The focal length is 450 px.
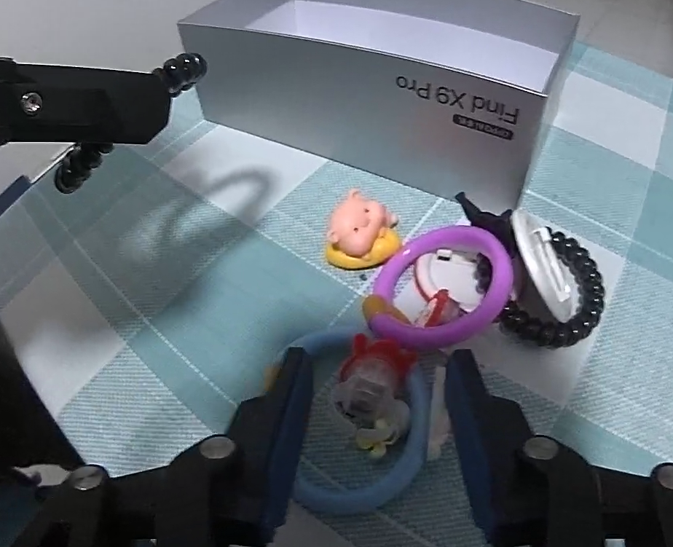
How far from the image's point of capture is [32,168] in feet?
2.65

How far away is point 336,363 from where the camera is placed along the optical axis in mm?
147

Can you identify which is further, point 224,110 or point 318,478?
point 224,110

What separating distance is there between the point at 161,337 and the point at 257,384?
0.04m

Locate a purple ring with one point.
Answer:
(441, 286)

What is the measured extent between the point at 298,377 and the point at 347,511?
0.161ft

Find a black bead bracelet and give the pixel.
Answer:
[593, 299]

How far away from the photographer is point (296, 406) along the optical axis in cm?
9.6

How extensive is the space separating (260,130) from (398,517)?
18.6 centimetres

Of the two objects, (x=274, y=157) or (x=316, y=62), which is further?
(x=274, y=157)

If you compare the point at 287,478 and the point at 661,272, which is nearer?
the point at 287,478

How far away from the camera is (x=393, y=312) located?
0.457 ft

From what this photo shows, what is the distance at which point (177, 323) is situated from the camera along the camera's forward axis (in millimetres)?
163

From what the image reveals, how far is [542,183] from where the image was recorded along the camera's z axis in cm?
18.6

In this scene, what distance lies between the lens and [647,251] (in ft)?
0.51

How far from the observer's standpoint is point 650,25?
3.719ft

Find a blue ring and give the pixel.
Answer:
(369,481)

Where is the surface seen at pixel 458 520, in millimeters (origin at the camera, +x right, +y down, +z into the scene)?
(33, 72, 112)

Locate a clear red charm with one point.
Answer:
(369, 379)

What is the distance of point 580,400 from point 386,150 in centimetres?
12.4

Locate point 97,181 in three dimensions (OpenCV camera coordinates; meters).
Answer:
(-0.133, -0.048, 0.219)
